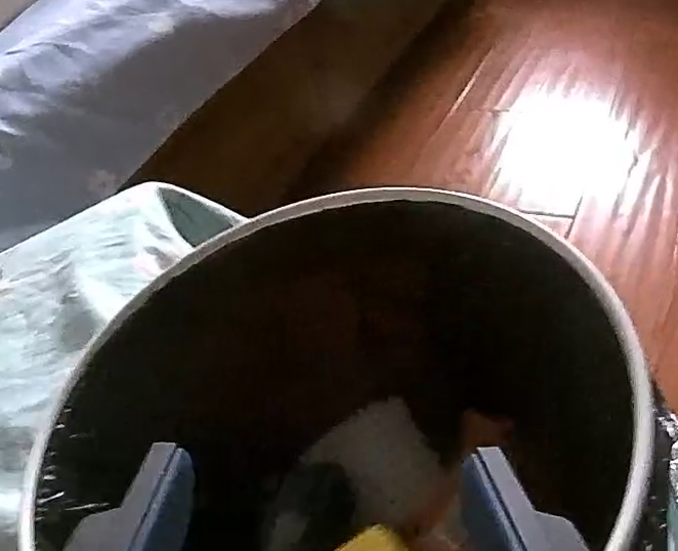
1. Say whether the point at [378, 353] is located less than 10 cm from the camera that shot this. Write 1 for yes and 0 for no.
0
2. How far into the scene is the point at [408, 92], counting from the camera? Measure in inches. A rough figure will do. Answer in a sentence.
The point at [408, 92] is at a depth of 55 in.
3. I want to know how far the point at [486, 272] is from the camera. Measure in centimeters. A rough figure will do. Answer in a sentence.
In this image, the depth of the point at [486, 272] is roughly 23 cm.
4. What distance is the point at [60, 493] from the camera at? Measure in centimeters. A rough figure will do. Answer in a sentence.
The camera is separated from the point at [60, 493] by 20 cm.
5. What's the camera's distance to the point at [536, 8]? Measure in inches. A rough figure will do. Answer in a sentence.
The depth of the point at [536, 8] is 59 in.
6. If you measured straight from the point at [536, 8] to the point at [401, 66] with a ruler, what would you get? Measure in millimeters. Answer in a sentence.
The distance from the point at [536, 8] to the point at [401, 66] is 410 mm.
